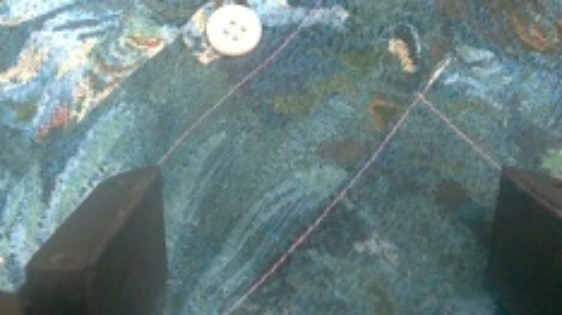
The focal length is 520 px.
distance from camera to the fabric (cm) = 12
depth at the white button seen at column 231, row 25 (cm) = 12
